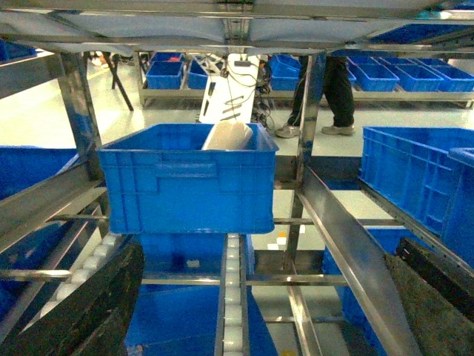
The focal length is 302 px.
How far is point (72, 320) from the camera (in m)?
0.066
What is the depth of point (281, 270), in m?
1.174
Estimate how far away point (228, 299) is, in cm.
42.7
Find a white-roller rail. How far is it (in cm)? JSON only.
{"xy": [232, 296], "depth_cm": 43.3}
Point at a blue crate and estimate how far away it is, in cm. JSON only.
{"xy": [187, 178], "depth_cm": 53.0}
